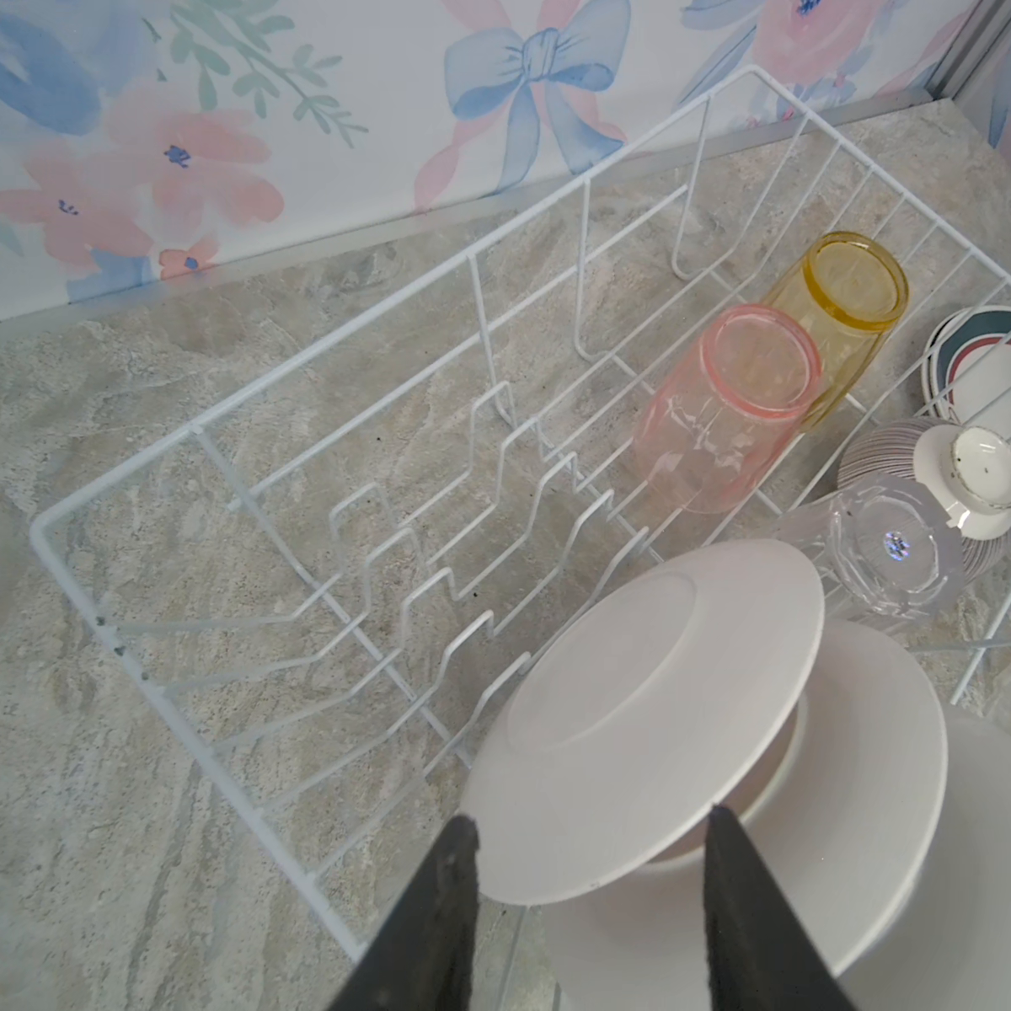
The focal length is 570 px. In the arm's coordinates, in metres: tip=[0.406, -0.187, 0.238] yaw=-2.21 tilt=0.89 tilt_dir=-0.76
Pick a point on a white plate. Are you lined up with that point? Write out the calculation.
White plate: at (654, 703)
Where the gripper would land if lowered vertically: (531, 817)
Offset right in the image ≈ 0.038 m
Offset up in the image ≈ 0.032 m
Image right, in the arm's axes = (cos(yaw), sin(yaw)) = (cos(-2.21), sin(-2.21)) = (-0.597, -0.803)
Image up, in the arm's axes = (-sin(yaw), cos(yaw)) = (0.803, -0.597)
Move = offset right × image right + offset up × image up = 0.038 × (-0.597, -0.803) + 0.032 × (0.803, -0.597) = (0.003, -0.050) m
New position = tip + move = (0.406, -0.187) + (0.003, -0.050) = (0.409, -0.237) m
Distance to move = √(0.003² + (-0.050)²) = 0.050 m
Lined up (within 0.02 m)? 0.050 ≥ 0.02, so no
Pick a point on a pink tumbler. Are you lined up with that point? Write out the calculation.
Pink tumbler: at (721, 419)
Where the gripper would land if lowered vertically: (531, 817)
Offset right in the image ≈ 0.091 m
Offset up in the image ≈ 0.164 m
Image right, in the arm's axes = (cos(yaw), sin(yaw)) = (cos(-2.21), sin(-2.21)) = (-0.597, -0.803)
Image up, in the arm's axes = (-sin(yaw), cos(yaw)) = (0.803, -0.597)
Move = offset right × image right + offset up × image up = 0.091 × (-0.597, -0.803) + 0.164 × (0.803, -0.597) = (0.077, -0.171) m
New position = tip + move = (0.406, -0.187) + (0.077, -0.171) = (0.483, -0.358) m
Distance to move = √(0.077² + (-0.171)²) = 0.188 m
Lined up (within 0.02 m)? 0.188 ≥ 0.02, so no
